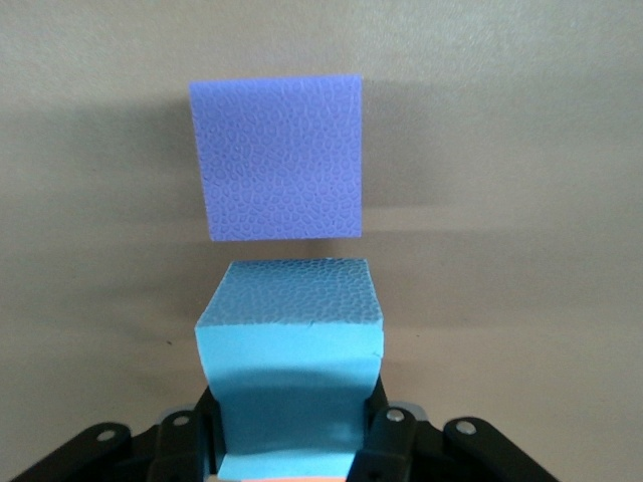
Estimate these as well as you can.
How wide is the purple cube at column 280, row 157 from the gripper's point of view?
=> 6.2 cm
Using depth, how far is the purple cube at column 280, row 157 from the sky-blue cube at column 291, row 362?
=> 7.4 cm
